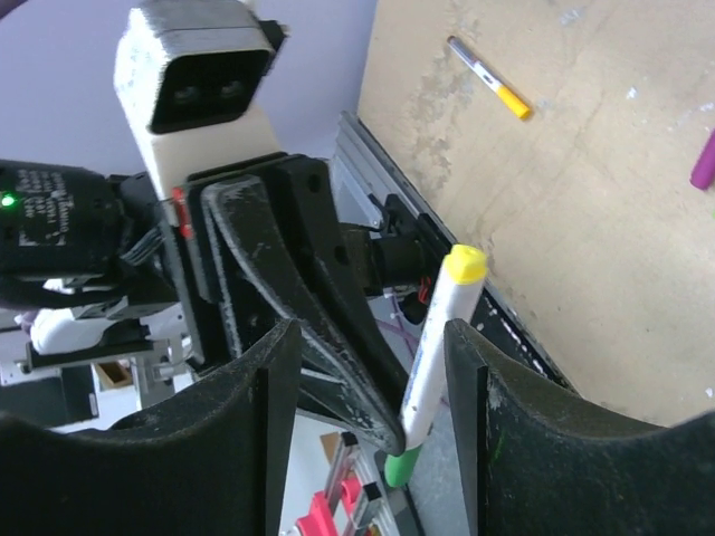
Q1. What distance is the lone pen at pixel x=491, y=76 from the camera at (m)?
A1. 0.45

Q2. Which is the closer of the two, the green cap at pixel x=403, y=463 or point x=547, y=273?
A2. green cap at pixel x=403, y=463

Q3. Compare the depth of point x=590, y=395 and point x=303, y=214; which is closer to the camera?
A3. point x=303, y=214

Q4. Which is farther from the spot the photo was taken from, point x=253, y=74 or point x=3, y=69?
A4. point x=3, y=69

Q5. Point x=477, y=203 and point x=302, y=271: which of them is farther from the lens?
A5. point x=477, y=203

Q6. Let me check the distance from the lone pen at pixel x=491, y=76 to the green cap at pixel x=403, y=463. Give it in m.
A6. 0.38

